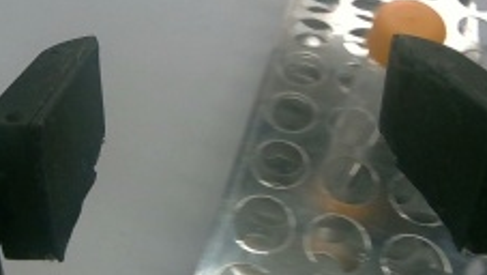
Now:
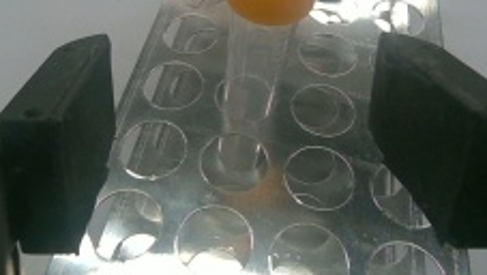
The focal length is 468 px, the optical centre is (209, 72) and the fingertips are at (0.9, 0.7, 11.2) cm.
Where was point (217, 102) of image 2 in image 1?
[329, 128]
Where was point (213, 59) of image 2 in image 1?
[322, 91]
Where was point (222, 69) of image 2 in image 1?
[332, 101]
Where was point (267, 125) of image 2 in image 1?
[372, 151]
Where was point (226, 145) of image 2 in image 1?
[339, 165]
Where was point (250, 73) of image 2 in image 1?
[359, 107]
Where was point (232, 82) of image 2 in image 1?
[347, 114]
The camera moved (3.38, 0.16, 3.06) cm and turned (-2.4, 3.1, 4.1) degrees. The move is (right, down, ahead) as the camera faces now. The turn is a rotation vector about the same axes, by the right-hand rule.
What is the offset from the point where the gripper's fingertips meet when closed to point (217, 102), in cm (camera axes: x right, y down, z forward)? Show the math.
Match in image 1: (329, 128)
Lens distortion: small
With the camera's turn undone = (329, 128) rotated by (2.4, -3.1, -4.1) degrees = (305, 100)
Shift in x = 305 - 217 = 88 px
Pixels from centre = 305 - 209 = 96 px
Depth = (focal length · move right - pixels from centre · move ahead) / shift = (468 · 3.38 - 96 · 3.06) / 88 = (1581.84 - 293.76) / 88 = 1288.08 / 88 = 14.6 cm
Right of the camera = (x - centre x) · depth / focal length = (217 - 209) · 14.6 / 468 = 0.2 cm
Down from the camera = (y - centre y) · depth / focal length = (102 - 72) · 14.6 / 468 = 0.9 cm
Offset = (right, down, depth) - fingertips = (0.2, 0.9, 14.6) - (0.9, 0.7, 11.2) = (-0.7, 0.2, 3.4) cm
Between the fingers? no
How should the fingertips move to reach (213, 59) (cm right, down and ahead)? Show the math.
Match in image 1: (322, 91)
Lens distortion: small
With the camera's turn undone = (322, 91) rotated by (2.4, -3.1, -4.1) degrees = (296, 64)
Shift in x = 296 - 213 = 83 px
Pixels from centre = 296 - 209 = 87 px
Depth = (focal length · move right - pixels from centre · move ahead) / shift = (468 · 3.38 - 87 · 3.06) / 83 = (1581.84 - 266.22) / 83 = 1315.62 / 83 = 15.9 cm
Right of the camera = (x - centre x) · depth / focal length = (213 - 209) · 15.9 / 468 = 0.1 cm
Down from the camera = (y - centre y) · depth / focal length = (59 - 72) · 15.9 / 468 = -0.4 cm
Offset = (right, down, depth) - fingertips = (0.1, -0.4, 15.9) - (0.9, 0.7, 11.2) = (-0.8, -1.1, 4.7) cm
Between the fingers? no
